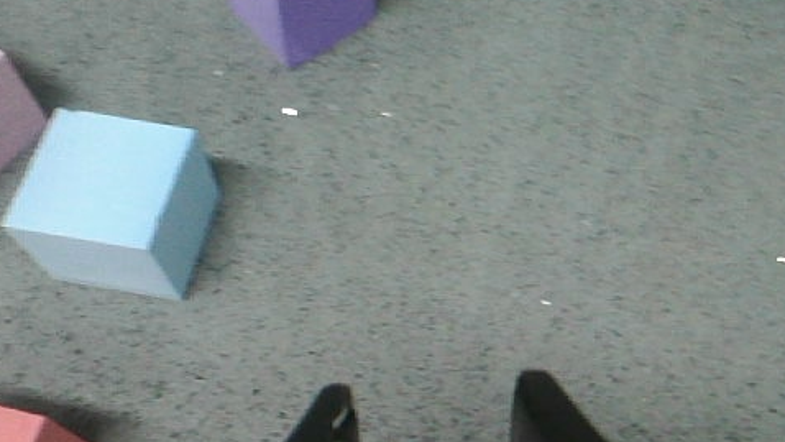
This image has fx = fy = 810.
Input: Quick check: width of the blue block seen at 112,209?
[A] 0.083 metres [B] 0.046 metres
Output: A
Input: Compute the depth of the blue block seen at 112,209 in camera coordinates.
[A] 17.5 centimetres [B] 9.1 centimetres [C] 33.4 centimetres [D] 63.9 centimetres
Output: C
